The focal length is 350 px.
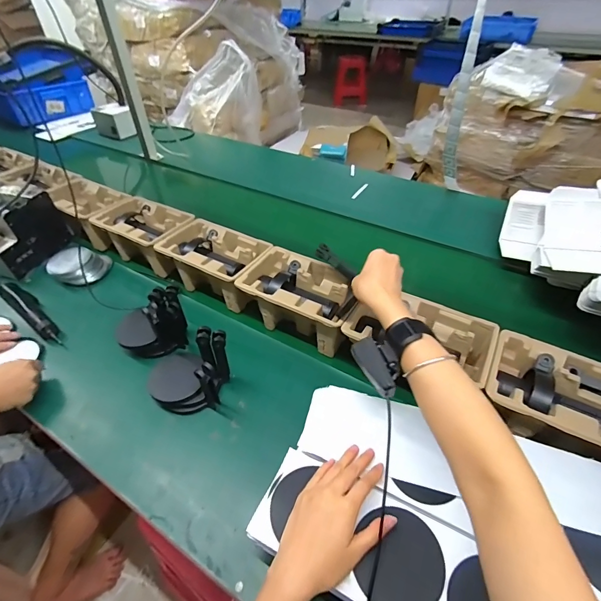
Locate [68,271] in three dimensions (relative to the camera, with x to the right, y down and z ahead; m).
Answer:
(-0.538, -0.068, 0.814)

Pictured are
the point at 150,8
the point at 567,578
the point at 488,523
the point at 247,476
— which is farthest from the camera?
the point at 150,8

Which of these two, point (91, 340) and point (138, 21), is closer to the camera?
point (91, 340)

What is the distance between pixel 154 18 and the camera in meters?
1.864

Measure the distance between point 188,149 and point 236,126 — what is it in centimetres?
24.2

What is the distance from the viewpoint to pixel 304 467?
442 mm

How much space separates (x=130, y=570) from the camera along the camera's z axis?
101.8 centimetres

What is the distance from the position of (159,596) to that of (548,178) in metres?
2.249

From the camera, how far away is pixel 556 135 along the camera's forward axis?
1.606m

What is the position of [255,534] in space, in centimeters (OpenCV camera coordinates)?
(-5.1, 26.4, 39.6)

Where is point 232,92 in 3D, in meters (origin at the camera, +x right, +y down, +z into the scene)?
(-0.296, -0.907, 1.536)

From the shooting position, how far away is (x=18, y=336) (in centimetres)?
70.7

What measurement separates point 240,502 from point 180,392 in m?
0.198

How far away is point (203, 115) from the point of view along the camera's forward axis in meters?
1.560

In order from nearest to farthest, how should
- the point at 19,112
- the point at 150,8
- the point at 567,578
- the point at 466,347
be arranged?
1. the point at 567,578
2. the point at 466,347
3. the point at 19,112
4. the point at 150,8

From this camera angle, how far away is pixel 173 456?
21.35 inches

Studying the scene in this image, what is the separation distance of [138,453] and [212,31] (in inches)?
87.18

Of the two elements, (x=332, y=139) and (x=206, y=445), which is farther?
(x=332, y=139)

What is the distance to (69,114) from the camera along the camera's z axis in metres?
1.763

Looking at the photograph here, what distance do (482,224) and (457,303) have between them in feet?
0.765

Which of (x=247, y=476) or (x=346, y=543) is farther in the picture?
(x=247, y=476)

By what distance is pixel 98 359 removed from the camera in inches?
26.61

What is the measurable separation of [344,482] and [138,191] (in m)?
1.836
